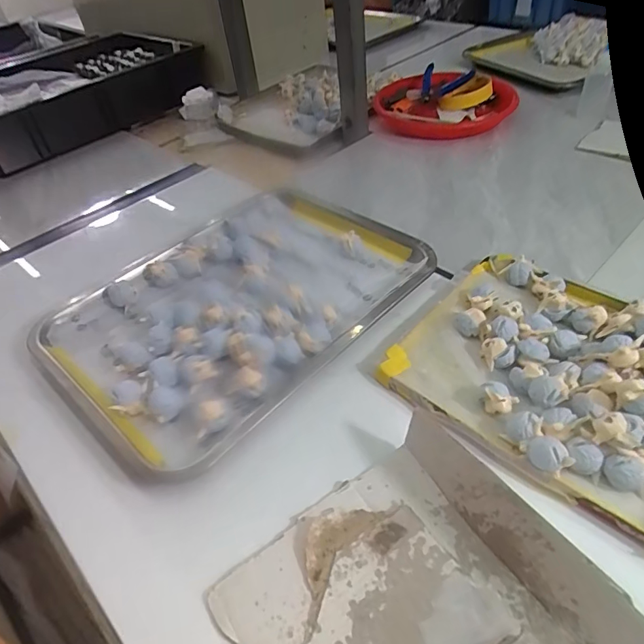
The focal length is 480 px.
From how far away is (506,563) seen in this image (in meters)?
0.29

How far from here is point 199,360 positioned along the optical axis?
16.02 inches

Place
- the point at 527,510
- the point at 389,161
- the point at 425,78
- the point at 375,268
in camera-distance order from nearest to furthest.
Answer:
1. the point at 527,510
2. the point at 375,268
3. the point at 389,161
4. the point at 425,78

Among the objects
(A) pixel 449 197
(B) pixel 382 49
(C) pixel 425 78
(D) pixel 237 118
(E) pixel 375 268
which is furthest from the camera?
(B) pixel 382 49

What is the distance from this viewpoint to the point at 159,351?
1.419 ft

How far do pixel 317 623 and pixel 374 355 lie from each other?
218 mm

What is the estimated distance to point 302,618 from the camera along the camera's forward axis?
28.2 cm

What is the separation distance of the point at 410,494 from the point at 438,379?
4.28 inches

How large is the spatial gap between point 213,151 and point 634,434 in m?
0.75

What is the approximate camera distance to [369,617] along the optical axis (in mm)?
279

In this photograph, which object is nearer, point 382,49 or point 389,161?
point 389,161

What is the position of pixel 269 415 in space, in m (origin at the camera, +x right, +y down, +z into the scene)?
(-0.041, 0.073, 0.371)

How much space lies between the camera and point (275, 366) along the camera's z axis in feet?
1.30

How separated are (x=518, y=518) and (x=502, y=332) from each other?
175 millimetres

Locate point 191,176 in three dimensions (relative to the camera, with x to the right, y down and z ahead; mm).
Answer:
(-199, -222, 727)

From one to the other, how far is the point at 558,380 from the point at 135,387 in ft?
1.10

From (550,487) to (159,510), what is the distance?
11.00 inches

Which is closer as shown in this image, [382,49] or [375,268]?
[375,268]

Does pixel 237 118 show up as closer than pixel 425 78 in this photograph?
No

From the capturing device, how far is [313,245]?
0.55 m

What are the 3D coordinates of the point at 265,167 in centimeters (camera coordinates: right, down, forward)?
(-9.0, -24.4, 75.6)

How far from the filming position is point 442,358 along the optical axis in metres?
0.42

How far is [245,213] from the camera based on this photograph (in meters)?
0.59
